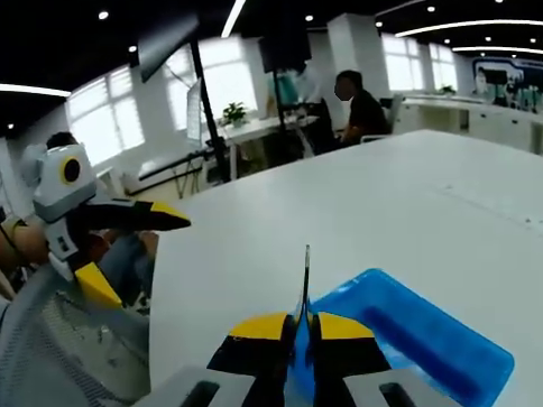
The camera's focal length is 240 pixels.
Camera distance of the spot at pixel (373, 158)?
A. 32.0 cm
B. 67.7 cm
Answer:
B.
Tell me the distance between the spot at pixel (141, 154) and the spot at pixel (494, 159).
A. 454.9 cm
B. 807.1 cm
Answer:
A.
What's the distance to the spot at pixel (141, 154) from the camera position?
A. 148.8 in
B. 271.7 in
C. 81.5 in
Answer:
A.
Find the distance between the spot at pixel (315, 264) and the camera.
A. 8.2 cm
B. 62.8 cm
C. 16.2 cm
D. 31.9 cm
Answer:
D.
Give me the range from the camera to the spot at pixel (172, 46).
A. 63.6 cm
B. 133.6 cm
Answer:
A.
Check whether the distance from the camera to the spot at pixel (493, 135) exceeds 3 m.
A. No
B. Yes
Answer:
A.
